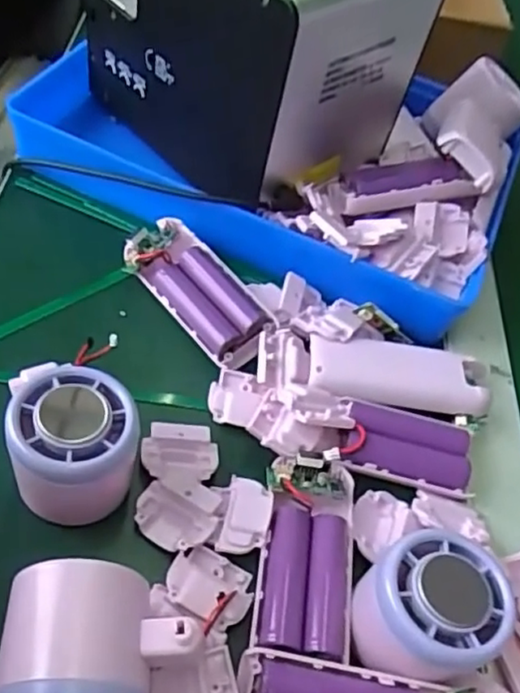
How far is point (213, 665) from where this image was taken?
254 mm

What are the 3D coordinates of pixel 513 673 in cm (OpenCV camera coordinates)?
(11.0, 14.4, 27.5)

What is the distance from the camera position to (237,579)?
11.37 inches

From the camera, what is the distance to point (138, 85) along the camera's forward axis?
1.459ft

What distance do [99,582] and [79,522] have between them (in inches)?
2.47

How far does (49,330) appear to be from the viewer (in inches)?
14.32

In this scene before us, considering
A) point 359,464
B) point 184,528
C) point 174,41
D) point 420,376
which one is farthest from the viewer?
point 174,41

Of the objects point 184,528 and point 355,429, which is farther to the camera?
point 355,429

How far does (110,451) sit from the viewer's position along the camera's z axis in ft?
0.861

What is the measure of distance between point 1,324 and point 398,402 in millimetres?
227

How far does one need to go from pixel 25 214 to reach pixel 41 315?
0.305ft

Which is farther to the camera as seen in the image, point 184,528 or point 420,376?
point 420,376

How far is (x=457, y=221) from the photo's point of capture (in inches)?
16.92

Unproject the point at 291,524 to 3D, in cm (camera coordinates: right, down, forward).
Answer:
(1.4, 8.7, 30.1)

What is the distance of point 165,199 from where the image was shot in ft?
1.330

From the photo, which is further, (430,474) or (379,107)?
(379,107)

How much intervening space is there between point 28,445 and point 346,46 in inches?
10.42

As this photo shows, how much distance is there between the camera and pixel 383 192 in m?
0.422

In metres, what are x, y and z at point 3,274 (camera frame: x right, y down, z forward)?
(-0.156, -0.041, 0.386)

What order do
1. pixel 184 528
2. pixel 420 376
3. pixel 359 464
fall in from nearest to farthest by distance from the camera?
pixel 184 528, pixel 359 464, pixel 420 376

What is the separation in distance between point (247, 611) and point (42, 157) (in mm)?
309

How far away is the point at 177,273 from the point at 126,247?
36 millimetres

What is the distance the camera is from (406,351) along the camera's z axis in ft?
1.252
